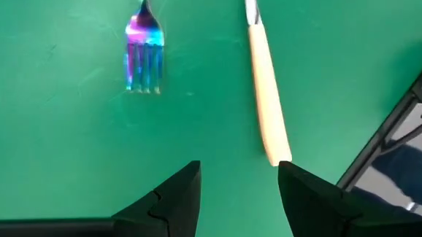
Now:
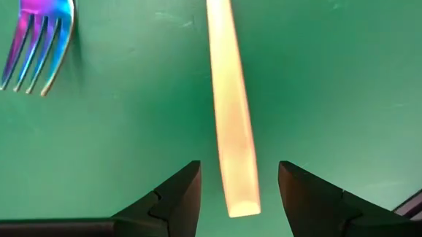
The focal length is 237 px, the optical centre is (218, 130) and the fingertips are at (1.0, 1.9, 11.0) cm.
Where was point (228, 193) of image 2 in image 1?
[269, 148]
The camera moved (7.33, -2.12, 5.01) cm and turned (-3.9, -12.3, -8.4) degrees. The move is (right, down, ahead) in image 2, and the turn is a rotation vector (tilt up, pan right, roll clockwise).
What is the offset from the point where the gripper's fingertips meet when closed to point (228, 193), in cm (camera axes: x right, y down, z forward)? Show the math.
Match in image 1: (269, 148)
Lens distortion: small
With the camera's turn undone = (269, 148) rotated by (3.9, 12.3, 8.4) degrees = (323, 144)
Disparity in x = 323 - 228 = 95 px
Pixels from centre = 323 - 218 = 105 px
Depth = (focal length × move right - pixels from centre × move ahead) / disparity = (237 × 7.33 - 105 × 5.01) / 95 = (1737.21 - 526.05) / 95 = 1211.16 / 95 = 12.7 cm
Right of the camera = (x - centre x) × depth / focal length = (228 - 218) × 12.7 / 237 = 0.5 cm
Down from the camera = (y - centre y) × depth / focal length = (193 - 130) × 12.7 / 237 = 3.4 cm
From the fingertips = (right, down, depth) - fingertips = (0.5, 3.4, 12.7) - (1.0, 1.9, 11.0) = (-0.5, 1.5, 1.7) cm
Would the fingertips close on that exact spot? no
